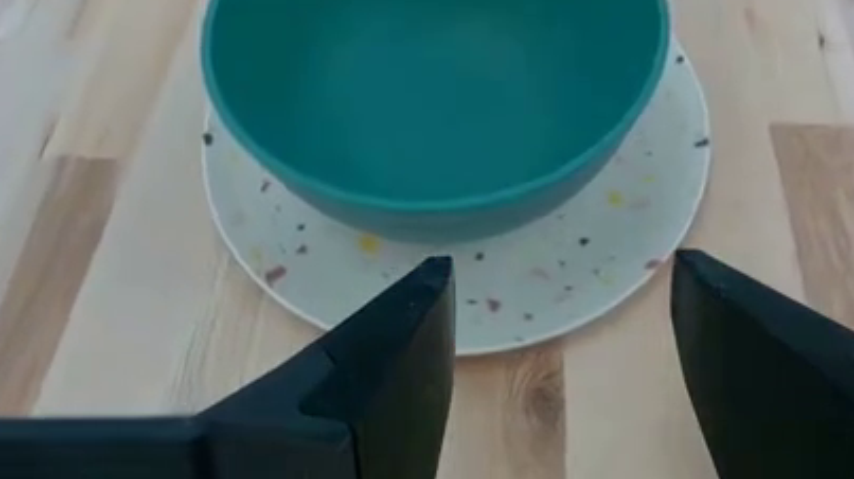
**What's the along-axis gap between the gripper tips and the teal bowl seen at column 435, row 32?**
19.4 centimeters

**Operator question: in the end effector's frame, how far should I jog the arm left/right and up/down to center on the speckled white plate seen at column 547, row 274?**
0.8 centimeters to the right, 6.6 centimeters down

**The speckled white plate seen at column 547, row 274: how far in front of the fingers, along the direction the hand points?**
12.2 centimeters

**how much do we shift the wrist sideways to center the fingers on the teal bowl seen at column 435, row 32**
3.6 centimeters to the left

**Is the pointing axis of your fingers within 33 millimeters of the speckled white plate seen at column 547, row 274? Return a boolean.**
False

